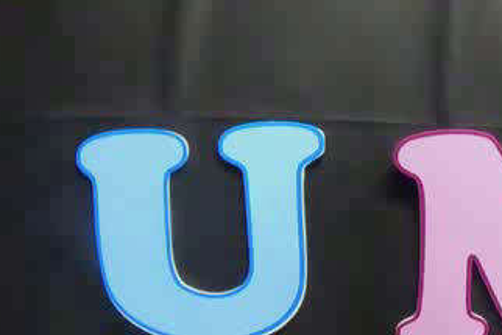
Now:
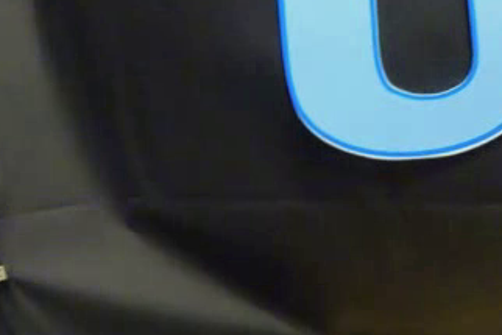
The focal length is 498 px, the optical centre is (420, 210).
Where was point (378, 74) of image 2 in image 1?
[171, 271]
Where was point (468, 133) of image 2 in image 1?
[247, 328]
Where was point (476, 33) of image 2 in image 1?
[252, 241]
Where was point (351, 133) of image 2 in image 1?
[152, 318]
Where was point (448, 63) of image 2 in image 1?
[230, 265]
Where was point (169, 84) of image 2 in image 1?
[17, 248]
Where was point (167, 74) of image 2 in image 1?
[15, 238]
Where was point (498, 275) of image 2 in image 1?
out of view
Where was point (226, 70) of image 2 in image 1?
[58, 245]
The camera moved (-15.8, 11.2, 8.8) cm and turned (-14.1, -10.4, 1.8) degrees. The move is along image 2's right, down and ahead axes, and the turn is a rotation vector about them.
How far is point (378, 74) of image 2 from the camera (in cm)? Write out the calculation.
Match in image 1: (171, 271)
Lens distortion: too large to triangulate
Estimated depth ≈ 53.0 cm
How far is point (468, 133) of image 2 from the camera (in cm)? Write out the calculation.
Match in image 1: (247, 328)
Lens distortion: too large to triangulate
Estimated depth ≈ 54.4 cm
